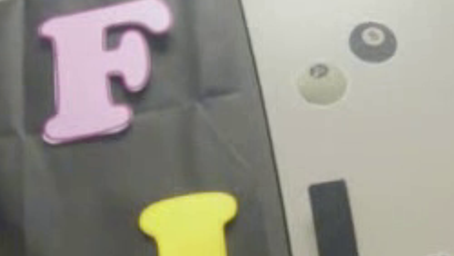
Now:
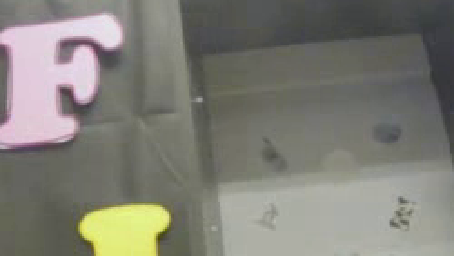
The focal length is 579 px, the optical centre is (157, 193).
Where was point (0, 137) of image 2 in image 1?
[50, 131]
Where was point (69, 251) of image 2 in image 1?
[131, 247]
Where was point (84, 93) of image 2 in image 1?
[135, 80]
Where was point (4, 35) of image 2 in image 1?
[47, 26]
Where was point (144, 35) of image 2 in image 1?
[194, 15]
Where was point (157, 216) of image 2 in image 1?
[222, 205]
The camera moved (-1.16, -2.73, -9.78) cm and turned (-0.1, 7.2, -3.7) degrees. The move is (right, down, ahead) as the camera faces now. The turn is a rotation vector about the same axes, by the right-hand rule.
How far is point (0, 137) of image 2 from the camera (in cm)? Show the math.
Same point in image 1: (50, 131)
Lens distortion: too large to triangulate
Depth: about 118.5 cm
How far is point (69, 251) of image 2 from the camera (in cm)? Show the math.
Same point in image 1: (131, 247)
Lens distortion: too large to triangulate
Depth: about 108.5 cm
